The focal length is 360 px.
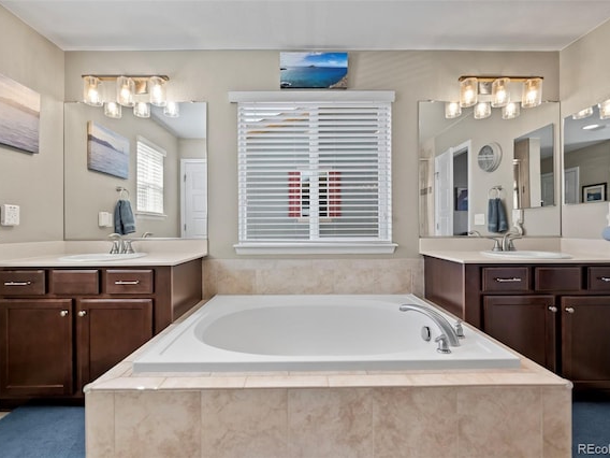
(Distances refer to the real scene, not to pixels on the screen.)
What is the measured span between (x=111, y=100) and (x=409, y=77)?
2.22m

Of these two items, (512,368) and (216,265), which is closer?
(512,368)

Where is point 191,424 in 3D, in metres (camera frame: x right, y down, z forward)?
(-0.39, 0.67, 1.24)

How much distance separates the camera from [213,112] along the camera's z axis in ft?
8.86

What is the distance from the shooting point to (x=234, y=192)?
2.71 meters

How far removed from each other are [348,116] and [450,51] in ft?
2.96

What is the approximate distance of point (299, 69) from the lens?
104 inches

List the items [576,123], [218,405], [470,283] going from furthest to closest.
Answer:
[576,123], [470,283], [218,405]

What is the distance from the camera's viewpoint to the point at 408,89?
2706 millimetres

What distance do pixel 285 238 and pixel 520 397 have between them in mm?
1798

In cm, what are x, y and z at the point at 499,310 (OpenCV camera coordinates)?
(112, 47, 210)

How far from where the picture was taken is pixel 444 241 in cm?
273

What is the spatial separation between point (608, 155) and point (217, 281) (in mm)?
2783

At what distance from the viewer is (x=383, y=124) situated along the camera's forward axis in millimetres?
2717

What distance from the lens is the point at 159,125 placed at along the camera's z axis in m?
2.70

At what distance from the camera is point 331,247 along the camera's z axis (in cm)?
269

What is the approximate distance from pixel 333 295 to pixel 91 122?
2.19 meters

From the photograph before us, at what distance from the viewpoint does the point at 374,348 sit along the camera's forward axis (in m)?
2.25

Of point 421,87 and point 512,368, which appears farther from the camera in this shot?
point 421,87

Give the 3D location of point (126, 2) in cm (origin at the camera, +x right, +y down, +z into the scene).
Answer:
(-106, -134, 216)

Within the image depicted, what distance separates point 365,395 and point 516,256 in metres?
1.55

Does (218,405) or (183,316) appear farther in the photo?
(183,316)

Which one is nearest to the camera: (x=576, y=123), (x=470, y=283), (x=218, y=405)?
(x=218, y=405)
